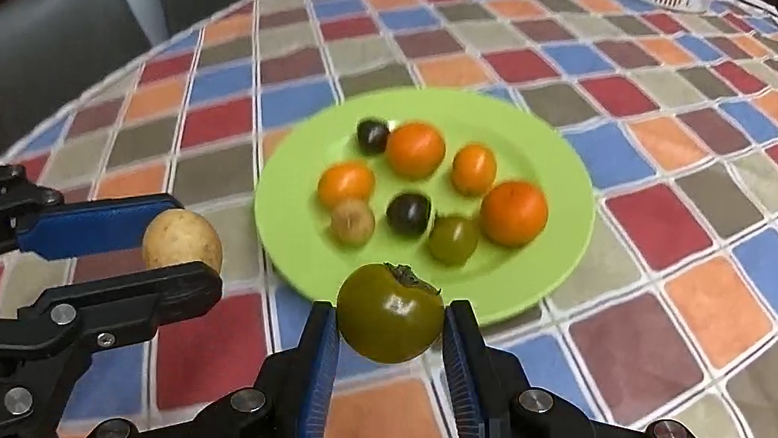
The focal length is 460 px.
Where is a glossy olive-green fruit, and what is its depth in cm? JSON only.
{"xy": [391, 322], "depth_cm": 10.8}
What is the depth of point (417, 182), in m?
0.32
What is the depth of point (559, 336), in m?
0.23
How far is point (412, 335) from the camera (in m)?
0.11
